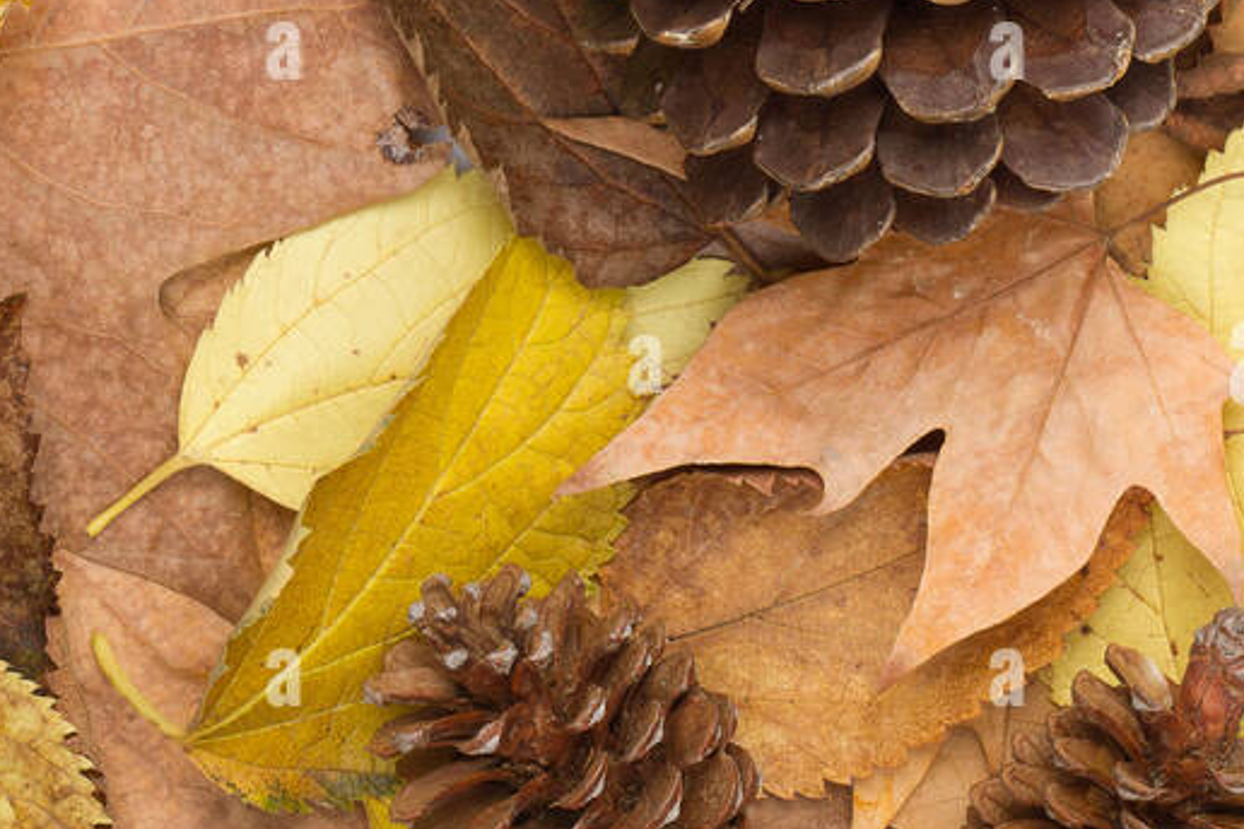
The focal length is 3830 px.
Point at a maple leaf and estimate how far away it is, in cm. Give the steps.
Pixel: (977, 384)
Edges: (669, 391), (1218, 422)
Size in the image = √((1218 − 669)² + (422 − 391)²) = 550 px
Physical size ≈ 5.6 cm
Depth = focal length × physical size / size in the image = 3830 × 5.6 / 550 = 39.0 cm
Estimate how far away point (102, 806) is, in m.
0.39
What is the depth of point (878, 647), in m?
0.39
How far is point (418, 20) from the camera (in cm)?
39.8
